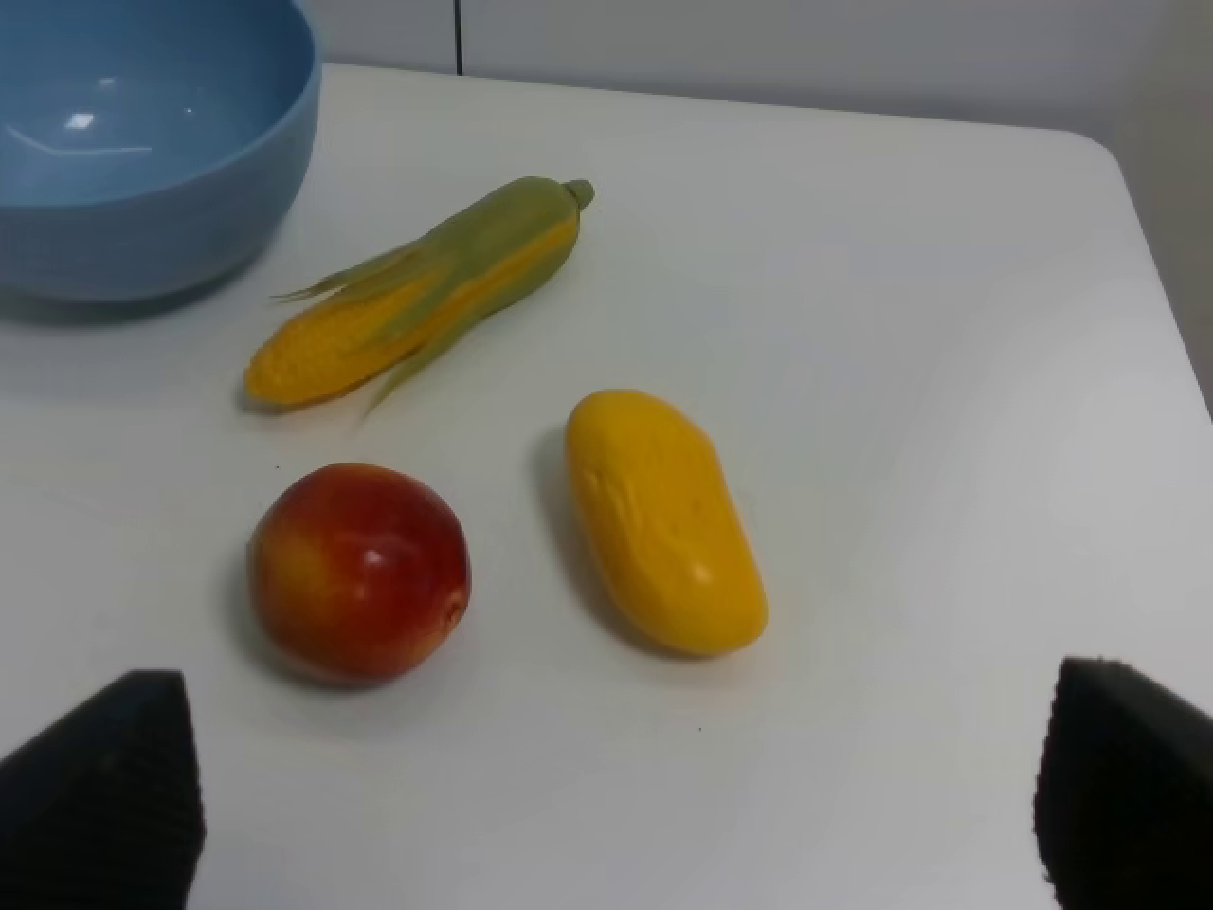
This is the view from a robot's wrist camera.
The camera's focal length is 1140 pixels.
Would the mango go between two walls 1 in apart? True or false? false
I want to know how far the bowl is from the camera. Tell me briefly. The camera is separated from the bowl by 23.3 in.
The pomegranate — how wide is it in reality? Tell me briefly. To grasp the pomegranate, the gripper must open about 2.9 in.
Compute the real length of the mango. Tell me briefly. Lengthwise, the mango comes in at around 4.5 in.
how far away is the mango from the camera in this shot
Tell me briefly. Looking through the camera, the mango is about 16.6 in away.
